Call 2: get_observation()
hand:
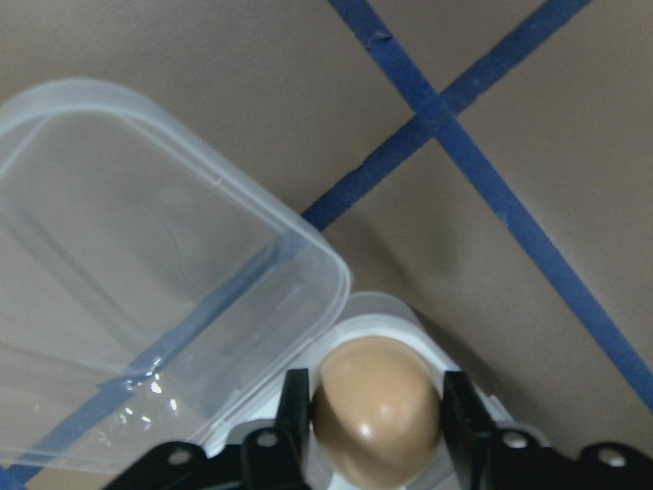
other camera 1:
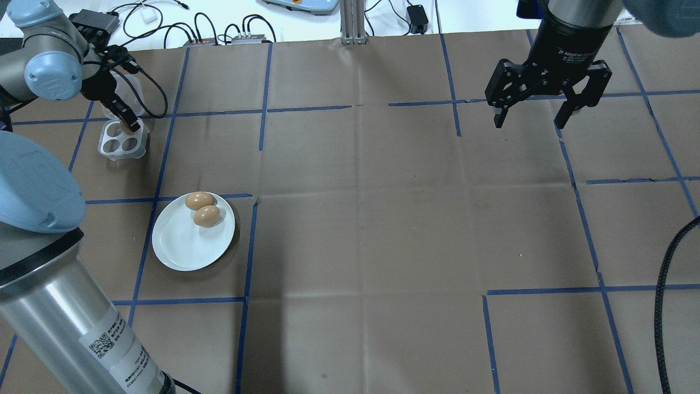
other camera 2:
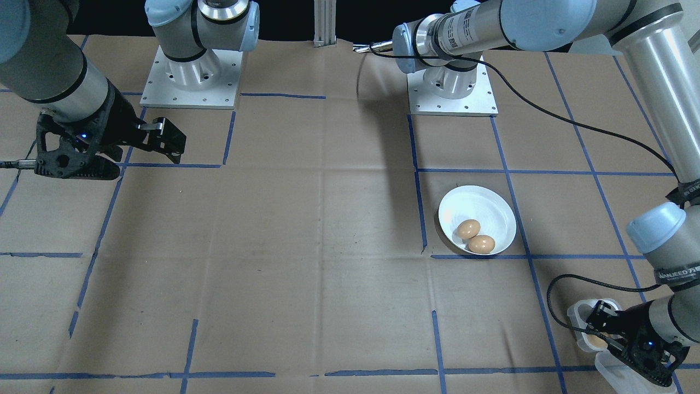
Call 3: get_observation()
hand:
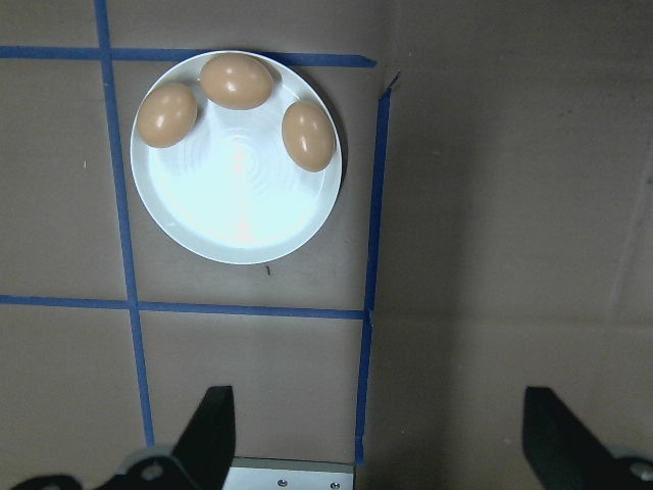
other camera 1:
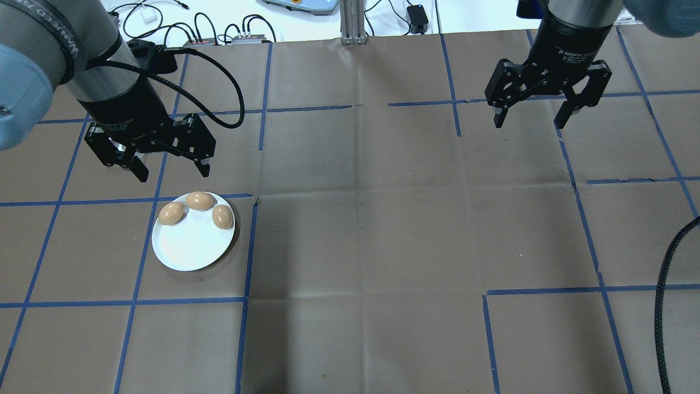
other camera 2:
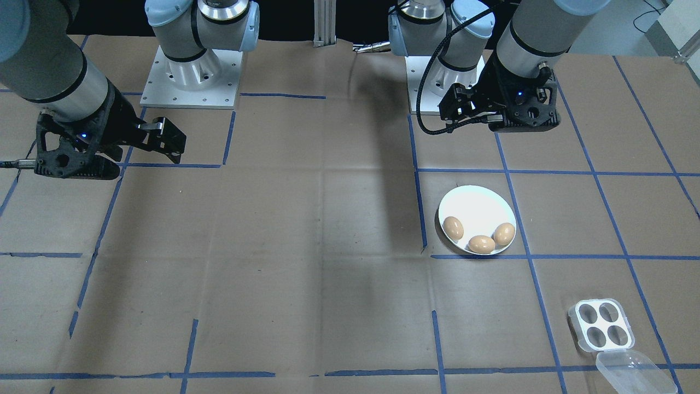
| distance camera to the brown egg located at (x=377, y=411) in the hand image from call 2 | 133mm |
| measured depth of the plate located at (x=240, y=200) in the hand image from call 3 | 429mm |
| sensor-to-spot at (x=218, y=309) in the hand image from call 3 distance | 473mm |
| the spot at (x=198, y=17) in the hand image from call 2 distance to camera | 162mm |
